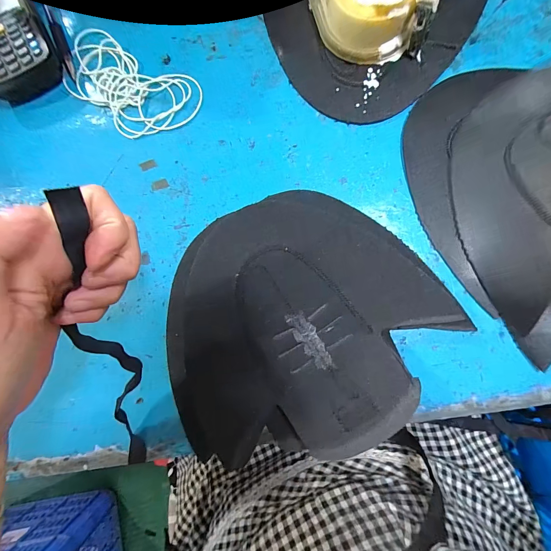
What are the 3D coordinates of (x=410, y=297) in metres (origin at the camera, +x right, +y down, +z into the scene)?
(0.104, 0.017, 0.234)

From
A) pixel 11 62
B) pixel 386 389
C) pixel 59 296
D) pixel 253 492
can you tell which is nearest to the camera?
pixel 59 296

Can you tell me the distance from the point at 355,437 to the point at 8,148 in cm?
37.6

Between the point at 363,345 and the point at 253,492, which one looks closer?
the point at 363,345

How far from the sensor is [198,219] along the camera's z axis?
0.26 meters

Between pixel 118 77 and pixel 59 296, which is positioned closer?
pixel 59 296

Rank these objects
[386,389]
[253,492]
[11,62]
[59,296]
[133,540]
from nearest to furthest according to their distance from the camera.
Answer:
[59,296] < [386,389] < [11,62] < [253,492] < [133,540]

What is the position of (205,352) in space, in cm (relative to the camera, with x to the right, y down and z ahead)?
(-5.4, 5.9, 23.4)

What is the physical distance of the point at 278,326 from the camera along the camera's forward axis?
0.772 feet

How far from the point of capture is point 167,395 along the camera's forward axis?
251mm

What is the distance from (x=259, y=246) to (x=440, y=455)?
0.30 m

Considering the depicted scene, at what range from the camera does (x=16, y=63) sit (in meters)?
0.25

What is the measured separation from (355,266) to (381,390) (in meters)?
0.09

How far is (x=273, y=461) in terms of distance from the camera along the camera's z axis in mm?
331

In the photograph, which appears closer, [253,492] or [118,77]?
[118,77]

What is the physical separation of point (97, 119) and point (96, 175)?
49 mm

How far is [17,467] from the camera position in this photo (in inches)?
9.73

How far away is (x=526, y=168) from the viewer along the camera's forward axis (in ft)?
0.76

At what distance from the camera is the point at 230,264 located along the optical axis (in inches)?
9.53

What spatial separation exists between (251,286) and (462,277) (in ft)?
0.57

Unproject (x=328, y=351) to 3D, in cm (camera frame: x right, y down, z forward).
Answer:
(4.1, 5.8, 23.0)

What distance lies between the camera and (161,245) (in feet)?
0.85

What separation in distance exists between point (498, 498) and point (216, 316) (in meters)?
0.35
